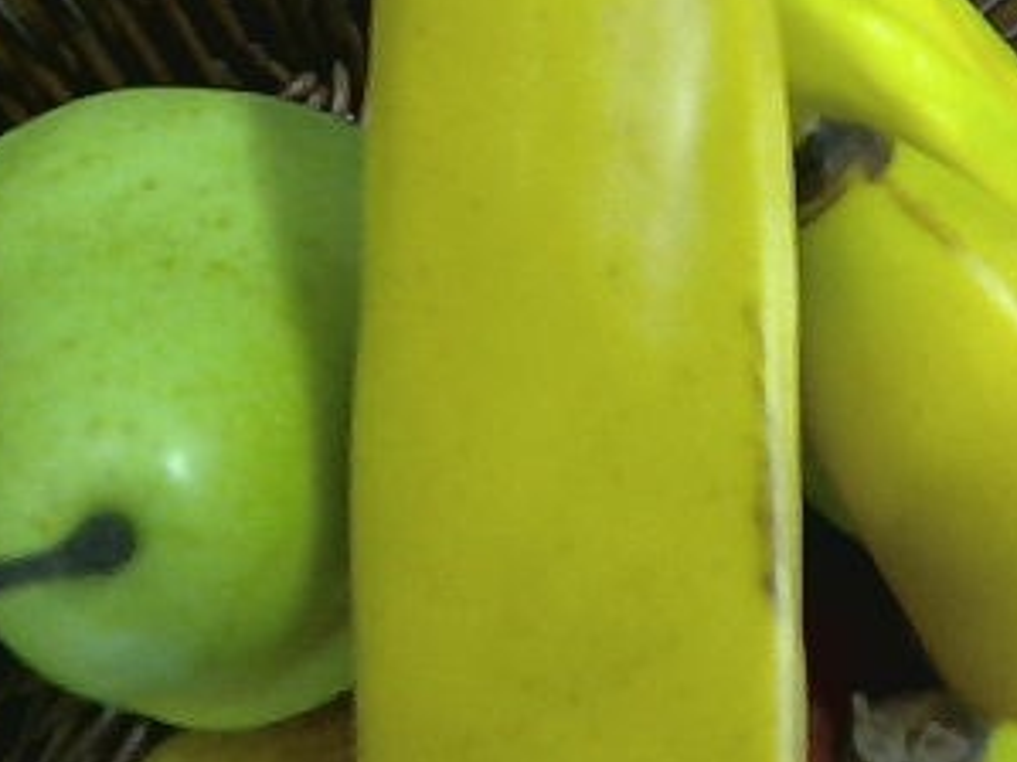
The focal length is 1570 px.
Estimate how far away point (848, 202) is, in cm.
15.8
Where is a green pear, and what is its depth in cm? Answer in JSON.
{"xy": [117, 335], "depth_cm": 13.9}
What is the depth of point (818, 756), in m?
0.152
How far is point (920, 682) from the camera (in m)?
0.155
